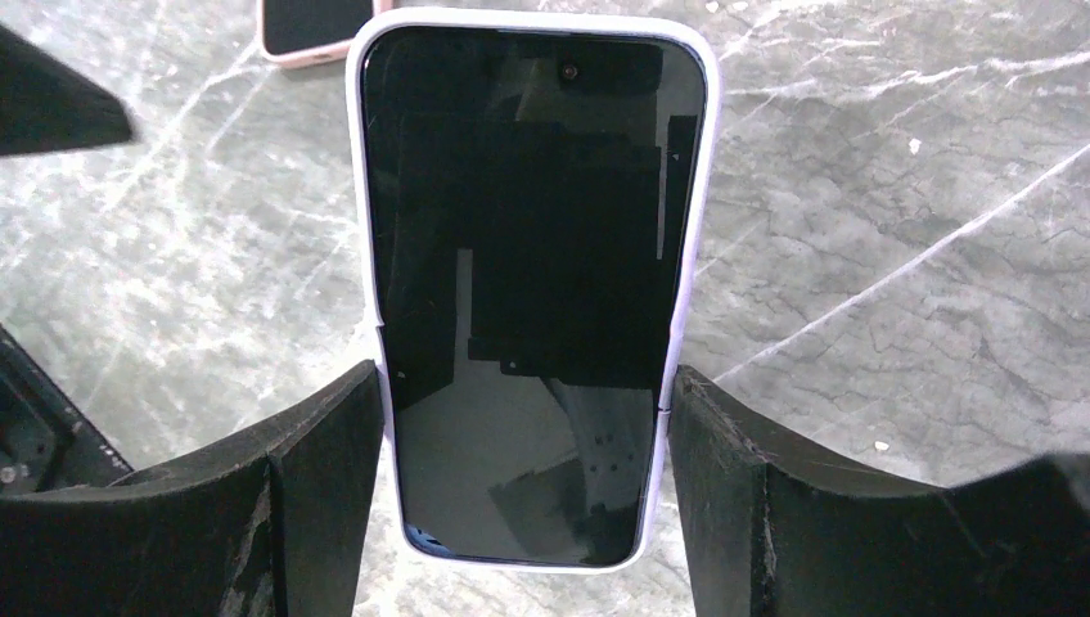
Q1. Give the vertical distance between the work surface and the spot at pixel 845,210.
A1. 0.0 cm

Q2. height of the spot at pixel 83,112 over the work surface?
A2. 11.7 cm

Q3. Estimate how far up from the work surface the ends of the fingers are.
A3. 8.8 cm

